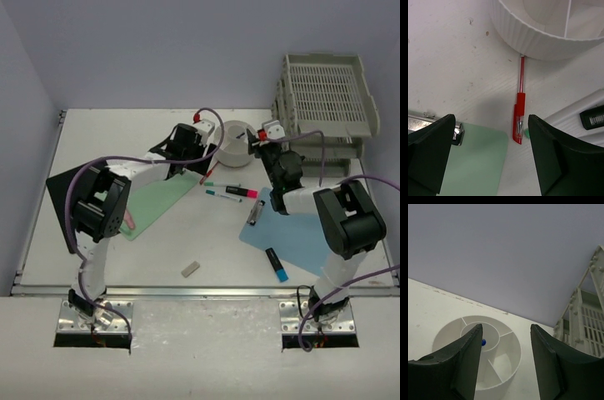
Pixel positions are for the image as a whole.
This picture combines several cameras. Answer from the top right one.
Operator: Find: distance between gripper tips and the green clipboard at <471, 167>. I need it in cm. Tell me briefly.
Robot: 9.8 cm in a straight line.
Operator: Find: distance between gripper tips and the red pen at <519, 111>. I need it in cm. Tell me briefly.
Robot: 6.3 cm in a straight line.
Operator: Find: distance between gripper tips and the white round organizer at <549, 38>. I need it in cm. Tell me briefly.
Robot: 8.3 cm in a straight line.
